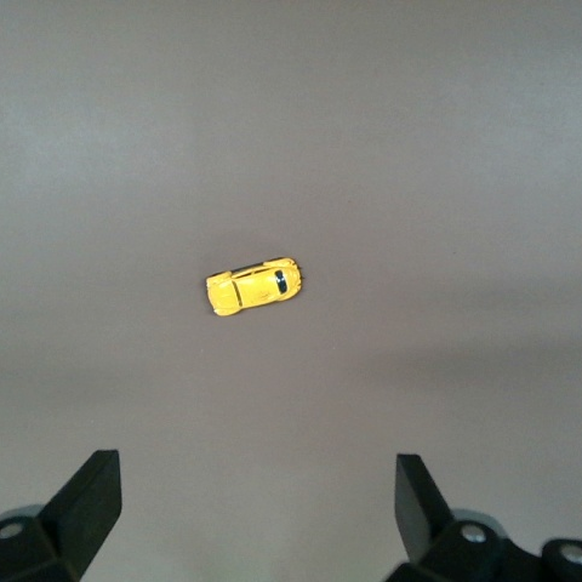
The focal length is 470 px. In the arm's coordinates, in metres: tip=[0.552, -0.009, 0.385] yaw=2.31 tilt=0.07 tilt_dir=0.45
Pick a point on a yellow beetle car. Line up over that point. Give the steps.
Yellow beetle car: pixel (269, 281)
Spot straight below the gripper: (285, 289)
Gap right in the picture ≈ -0.017 m
Gap up in the picture ≈ 0.009 m
Picture right, in the arm's axes = (cos(yaw), sin(yaw)) = (cos(2.31), sin(2.31)) = (-0.674, 0.739)
Picture up, in the arm's axes = (-sin(yaw), cos(yaw)) = (-0.739, -0.674)
Move = gap right × picture right + gap up × picture up = -0.017 × (-0.674, 0.739) + 0.009 × (-0.739, -0.674) = (0.005, -0.019) m
New position = tip + move = (0.552, -0.009) + (0.005, -0.019) = (0.557, -0.028) m
Distance to move = √(0.005² + (-0.019)²) = 0.01965 m
Lined up before the move (within 0.02 m)? 0.01965 < 0.02, so yes
